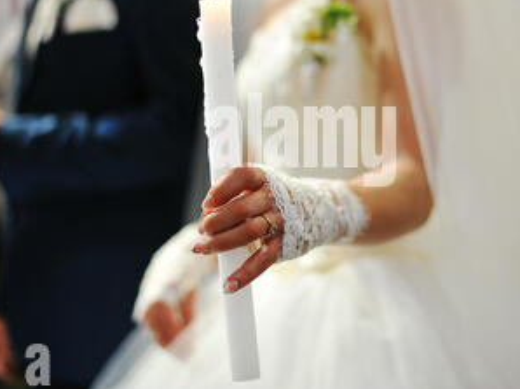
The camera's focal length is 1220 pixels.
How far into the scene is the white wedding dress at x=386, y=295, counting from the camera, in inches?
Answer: about 48.6 in
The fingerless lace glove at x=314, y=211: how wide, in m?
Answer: about 0.074 m
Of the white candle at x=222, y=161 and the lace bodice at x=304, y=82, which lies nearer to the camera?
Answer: the white candle
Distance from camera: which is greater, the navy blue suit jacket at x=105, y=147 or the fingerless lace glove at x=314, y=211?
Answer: the navy blue suit jacket
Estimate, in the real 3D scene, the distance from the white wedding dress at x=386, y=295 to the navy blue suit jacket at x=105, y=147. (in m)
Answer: about 0.381 m
